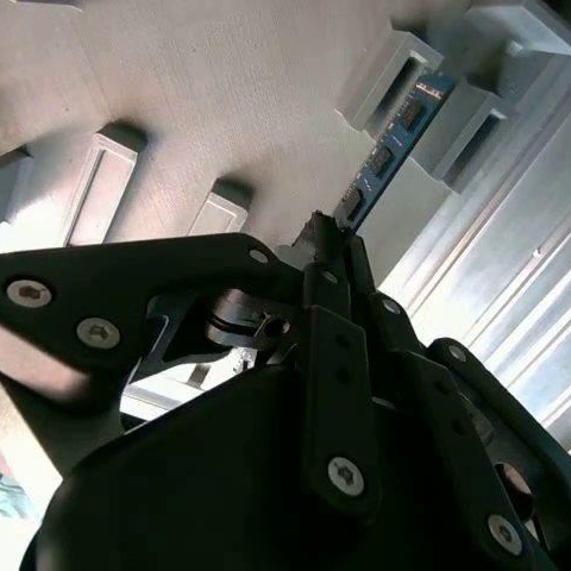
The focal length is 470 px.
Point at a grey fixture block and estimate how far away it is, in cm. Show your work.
Location: (372, 77)
Edge pixels: (338, 111), (420, 40)
Apparent size = √((420 − 338)² + (111 − 40)²) = 108 px
True size ≈ 4.0 cm
Depth = focal length × true size / apparent size = 470 × 4.0 / 108 = 17.4 cm
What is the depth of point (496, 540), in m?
0.065
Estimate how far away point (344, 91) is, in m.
0.181
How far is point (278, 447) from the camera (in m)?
0.073
